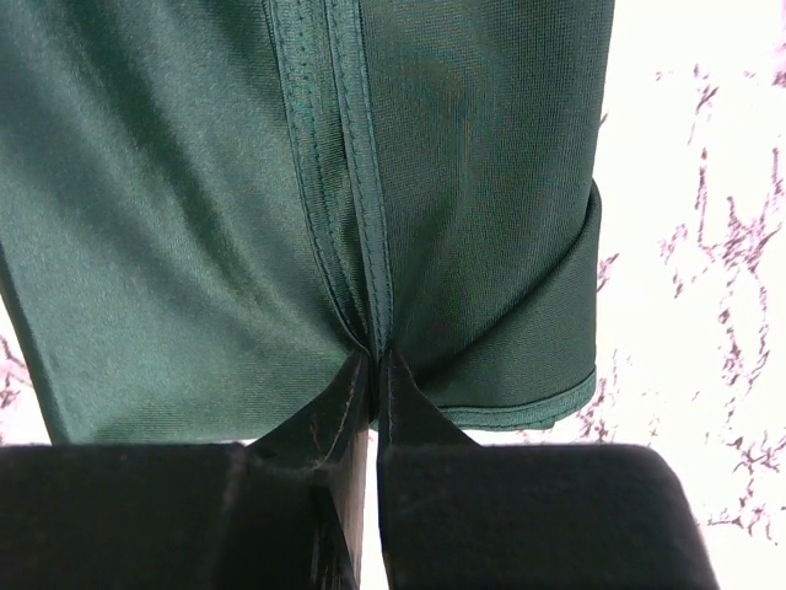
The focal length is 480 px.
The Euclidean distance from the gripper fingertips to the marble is 4.2 in.
